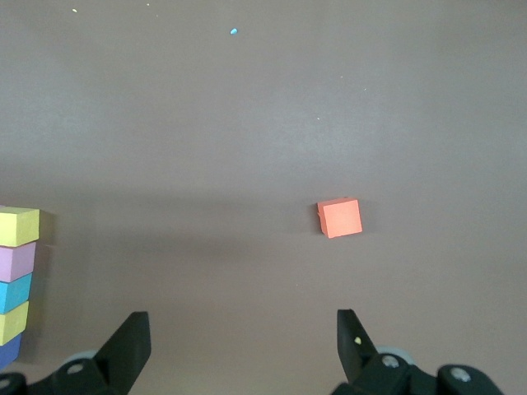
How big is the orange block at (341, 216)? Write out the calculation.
Real span ≈ 6.7 cm
Endpoints: (321, 221), (359, 213)
Span in pixels = √((359 − 321)² + (221 − 213)²) = 39 px
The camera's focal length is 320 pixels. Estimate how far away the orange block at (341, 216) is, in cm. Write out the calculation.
Distance from the camera = focal length × real span / span in pixels = 320 × 6.7 / 39 = 55.0 cm
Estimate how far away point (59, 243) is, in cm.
62.3
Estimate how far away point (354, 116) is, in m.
0.60
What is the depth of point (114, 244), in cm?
62.4
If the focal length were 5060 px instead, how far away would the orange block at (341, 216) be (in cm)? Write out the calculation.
Distance from the camera = focal length × real span / span in pixels = 5060 × 6.7 / 39 = 869.3 cm
